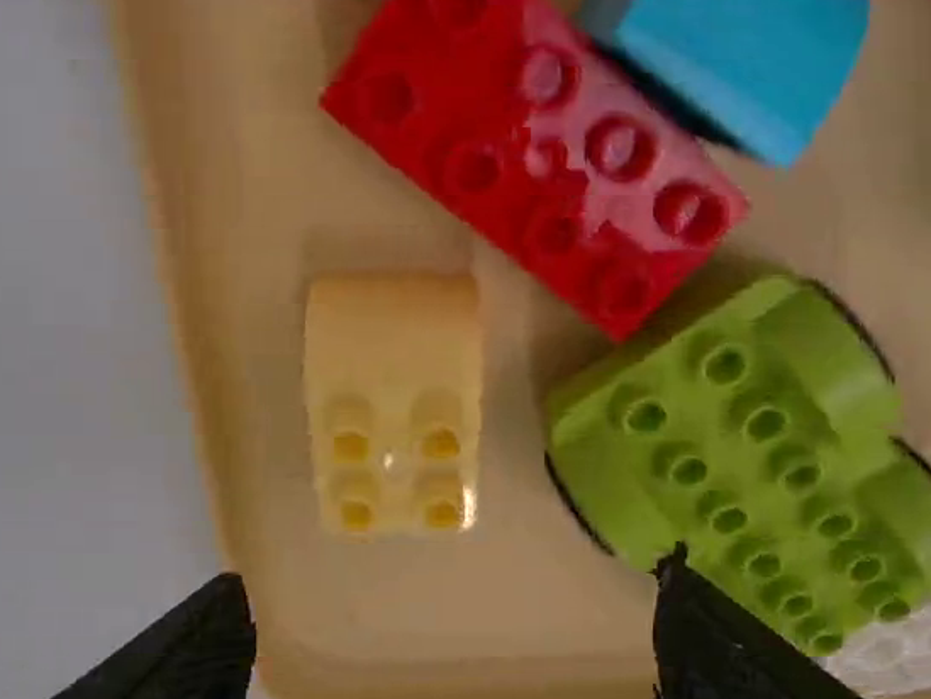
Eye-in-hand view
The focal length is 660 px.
> Going by the photo, to move the tan tray at (472, 698) to where the green car is, would you go right or left?
a. right b. left
a. right
> With the gripper camera view in mind, would the yellow block at (395, 411) be narrower than 2.2 in?
a. No b. Yes
b. Yes
> From the camera's view, does the green car sit to the right or to the left of the red brick at (529, 138)?
a. left b. right
b. right
> quick one: in the image, would the tan tray at (472, 698) go down or up to get to the green car?
a. down b. up
b. up
